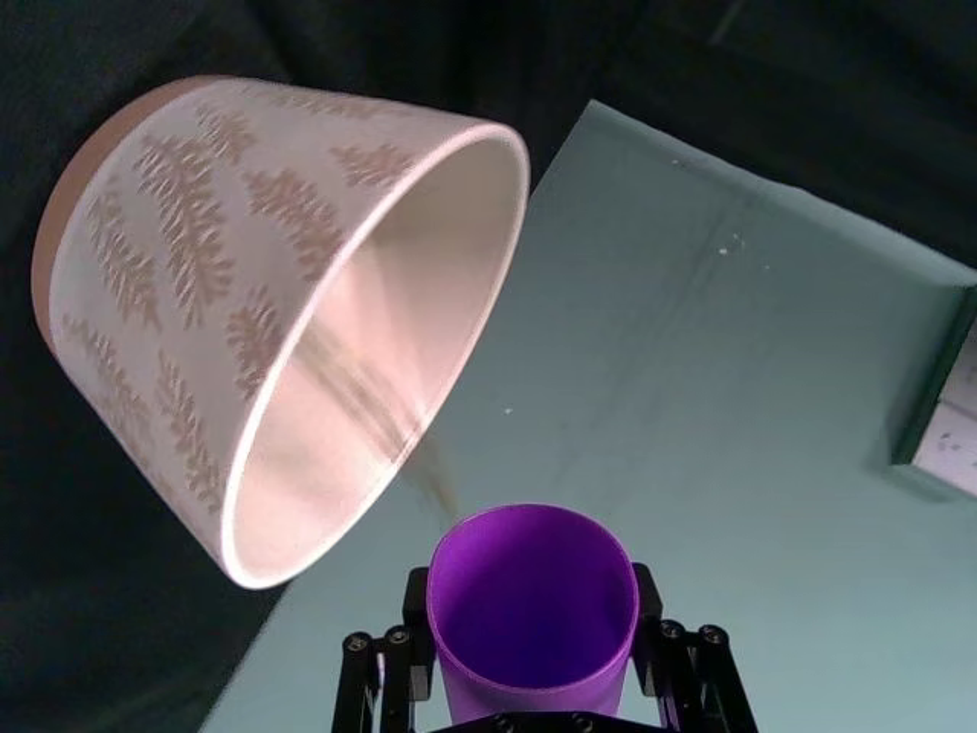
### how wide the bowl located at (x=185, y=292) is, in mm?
137 millimeters

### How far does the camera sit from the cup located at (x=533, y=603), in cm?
16.9 centimeters

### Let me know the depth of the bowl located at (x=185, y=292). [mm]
116 millimeters

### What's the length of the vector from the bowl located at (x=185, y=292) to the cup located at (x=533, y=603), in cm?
12.0 centimeters

